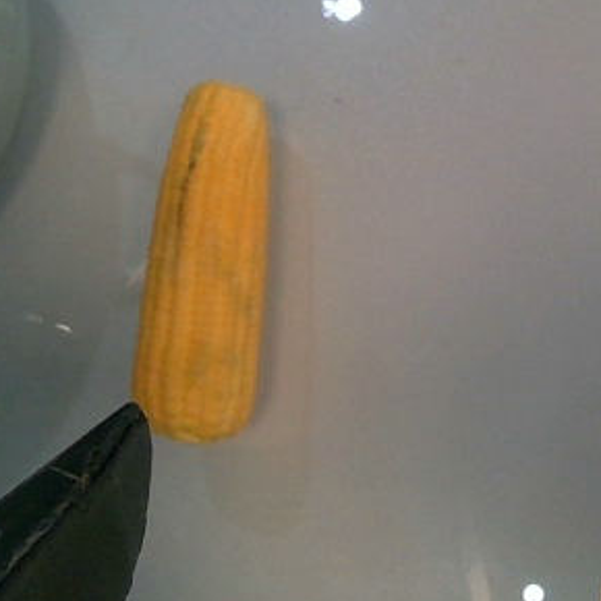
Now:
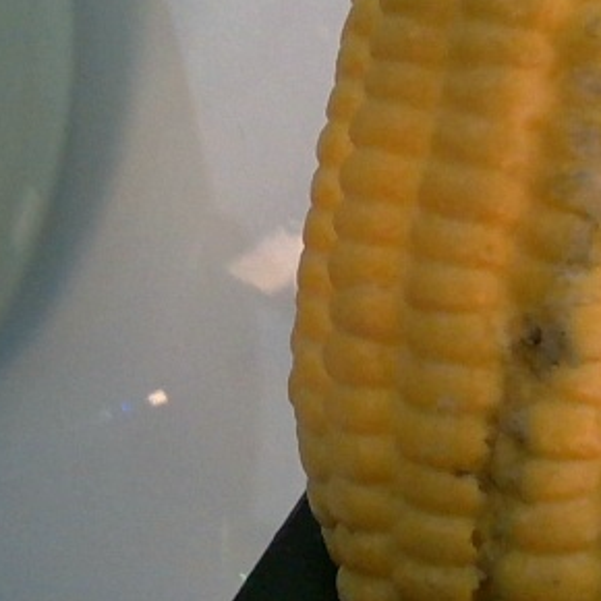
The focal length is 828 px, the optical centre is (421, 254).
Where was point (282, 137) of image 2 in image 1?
[124, 65]
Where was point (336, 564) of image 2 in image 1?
on the gripper
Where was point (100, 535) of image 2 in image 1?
[21, 276]
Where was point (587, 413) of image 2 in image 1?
moved
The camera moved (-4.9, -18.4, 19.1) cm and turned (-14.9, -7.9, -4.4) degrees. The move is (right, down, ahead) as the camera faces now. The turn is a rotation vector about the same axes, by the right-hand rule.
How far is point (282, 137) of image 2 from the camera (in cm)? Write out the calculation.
In image 1: (124, 65)
Lens distortion: small
With the camera's turn undone = (124, 65) rotated by (14.9, 7.9, 4.4) degrees = (249, -189)
Parallax in y = -189 − 137 = -326 px
Pixels from centre = -189 − 254 = -443 px
Depth = (focal length × move down − pixels from centre × move ahead) / parallax = (828 × (-18.4) − (-443) × 19.1) / (-326) = (-15235.2 − (-8461.3)) / (-326) = -6773.9 / (-326) = 20.8 cm
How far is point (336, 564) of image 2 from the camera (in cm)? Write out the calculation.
In image 1: it moves with the camera, so can't triangulate
Depth ≈ 7.0 cm
